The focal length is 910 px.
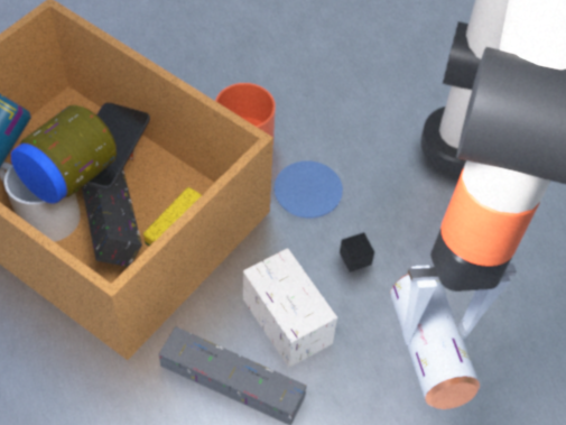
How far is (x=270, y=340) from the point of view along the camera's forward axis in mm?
1209

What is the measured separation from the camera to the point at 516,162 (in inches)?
26.30

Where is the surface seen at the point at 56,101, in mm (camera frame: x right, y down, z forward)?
(-348, -171, 1424)

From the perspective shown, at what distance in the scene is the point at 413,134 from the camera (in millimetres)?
1420

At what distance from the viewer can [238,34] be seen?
152.5cm

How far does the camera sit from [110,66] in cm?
131.3

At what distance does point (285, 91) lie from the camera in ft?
4.786

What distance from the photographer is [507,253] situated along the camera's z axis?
2.481ft

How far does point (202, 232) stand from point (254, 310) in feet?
0.435

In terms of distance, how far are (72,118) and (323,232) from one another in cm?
38.8

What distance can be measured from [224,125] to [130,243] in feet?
0.672

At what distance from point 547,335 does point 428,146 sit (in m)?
0.334

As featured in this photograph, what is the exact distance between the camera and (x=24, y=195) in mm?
1294

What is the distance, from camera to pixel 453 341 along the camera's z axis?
33.83 inches

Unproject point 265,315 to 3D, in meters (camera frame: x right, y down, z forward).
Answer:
(-0.023, 0.133, 1.181)

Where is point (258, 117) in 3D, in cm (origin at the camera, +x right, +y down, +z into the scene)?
(-3.8, -14.7, 141.2)
